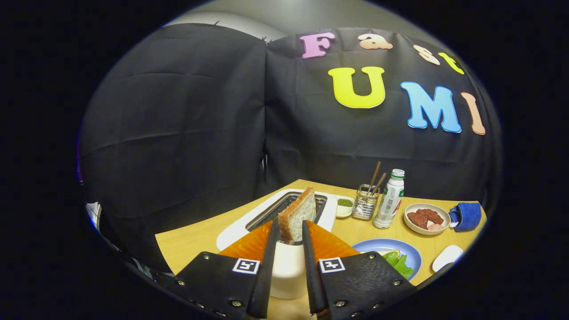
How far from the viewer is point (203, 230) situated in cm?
34.4

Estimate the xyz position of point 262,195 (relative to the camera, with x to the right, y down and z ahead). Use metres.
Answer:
(-0.185, 0.268, 0.974)

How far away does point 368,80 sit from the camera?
52.9 cm

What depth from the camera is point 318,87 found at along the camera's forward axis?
68.1 cm

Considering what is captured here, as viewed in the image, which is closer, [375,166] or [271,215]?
[271,215]

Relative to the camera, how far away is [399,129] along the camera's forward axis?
497 millimetres

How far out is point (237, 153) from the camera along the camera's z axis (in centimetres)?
77.9

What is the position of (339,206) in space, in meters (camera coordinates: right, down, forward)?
(0.187, 0.186, 0.483)

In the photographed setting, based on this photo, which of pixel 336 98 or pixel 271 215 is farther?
pixel 336 98

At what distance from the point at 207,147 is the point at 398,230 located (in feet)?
2.900

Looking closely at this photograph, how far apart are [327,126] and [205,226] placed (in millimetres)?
738

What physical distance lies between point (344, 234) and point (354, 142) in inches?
19.16

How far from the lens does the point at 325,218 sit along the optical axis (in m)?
0.186

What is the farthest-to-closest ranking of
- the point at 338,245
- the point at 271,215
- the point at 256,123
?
the point at 256,123 → the point at 271,215 → the point at 338,245

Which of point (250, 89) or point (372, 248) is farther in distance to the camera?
point (250, 89)

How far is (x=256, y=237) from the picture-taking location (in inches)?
4.06

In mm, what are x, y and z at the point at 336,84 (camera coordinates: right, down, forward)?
(256, -484, 627)

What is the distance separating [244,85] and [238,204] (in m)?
0.846

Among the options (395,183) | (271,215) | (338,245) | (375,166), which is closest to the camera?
(338,245)

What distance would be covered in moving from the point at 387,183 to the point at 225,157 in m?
0.744

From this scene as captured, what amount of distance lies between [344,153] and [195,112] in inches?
30.56

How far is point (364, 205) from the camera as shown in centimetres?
38.9

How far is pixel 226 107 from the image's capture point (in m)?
0.664
